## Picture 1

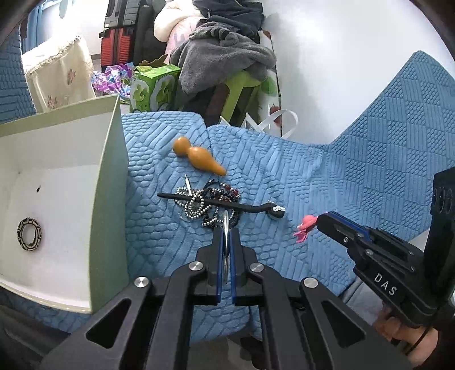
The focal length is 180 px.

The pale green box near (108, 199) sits 11 cm from the camera.
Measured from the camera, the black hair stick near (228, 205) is 21 cm away.
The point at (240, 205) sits 22 cm from the camera.
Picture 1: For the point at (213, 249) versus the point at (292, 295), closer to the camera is the point at (292, 295).
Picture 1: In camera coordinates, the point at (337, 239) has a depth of 12 cm.
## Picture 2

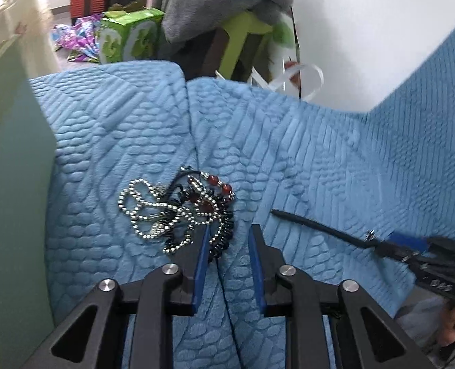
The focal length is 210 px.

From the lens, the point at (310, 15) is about 48 cm away.
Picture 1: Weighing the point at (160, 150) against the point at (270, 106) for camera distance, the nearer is the point at (160, 150).
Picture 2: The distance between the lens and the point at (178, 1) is 37 cm.
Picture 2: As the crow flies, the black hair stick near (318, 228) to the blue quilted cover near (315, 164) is 8 cm.
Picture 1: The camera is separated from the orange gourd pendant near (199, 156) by 23 cm.
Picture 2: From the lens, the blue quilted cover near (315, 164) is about 23 cm away.
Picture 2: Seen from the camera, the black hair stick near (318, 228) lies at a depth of 18 cm.
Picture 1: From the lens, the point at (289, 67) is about 61 cm away.
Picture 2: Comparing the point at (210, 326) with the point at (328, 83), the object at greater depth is the point at (328, 83).
